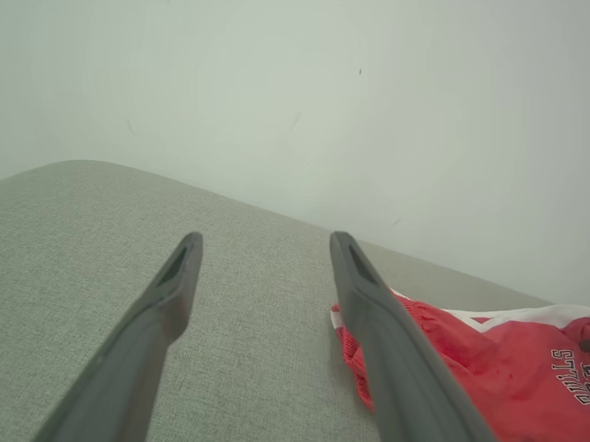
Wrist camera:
Question: Estimate the camera's range to the surface at (x=58, y=83). (Unit: inches) No need to be exact. Digits only.
Answer: 24

Question: Checking: how far is the surface at (x=224, y=19) from the surface at (x=240, y=143) (inches)? No need to be exact. Digits only.
Answer: 9

Question: What is the true 3D distance from the surface at (x=116, y=224) to the surface at (x=320, y=412) (inches)? No need to be exact. Digits only.
Answer: 11

Question: Checking: how far is the surface at (x=320, y=412) from my camera right now (inches)? No need to be exact. Digits only.
Answer: 9

Question: Of the surface at (x=116, y=224) and the surface at (x=498, y=57), which sits deeper in the scene?
Answer: surface at (x=498, y=57)

Question: The surface at (x=240, y=143) is how far from the camera (inches)? No need to be exact. Digits only.
Answer: 26

Question: I'd like to know which is nearer the camera: the surface at (x=224, y=19) or the surface at (x=402, y=331).
Answer: surface at (x=402, y=331)

